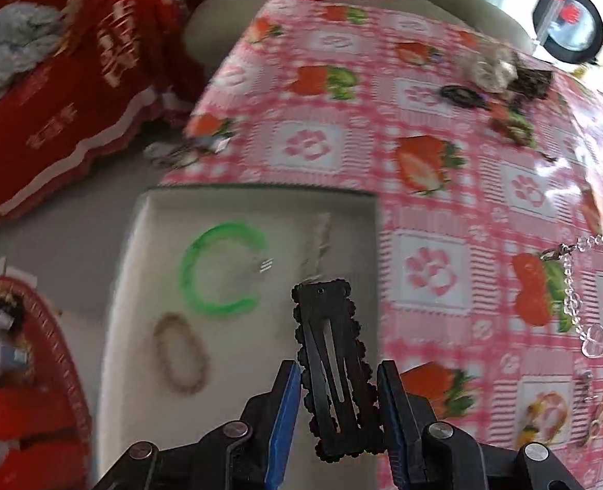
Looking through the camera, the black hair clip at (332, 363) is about 12.2 cm away.
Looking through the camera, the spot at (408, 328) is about 23.6 cm away.
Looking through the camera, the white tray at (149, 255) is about 26.7 cm away.
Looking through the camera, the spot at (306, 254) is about 25.9 cm away.
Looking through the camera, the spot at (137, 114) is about 85.6 cm away.
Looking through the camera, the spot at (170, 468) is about 6.2 cm away.
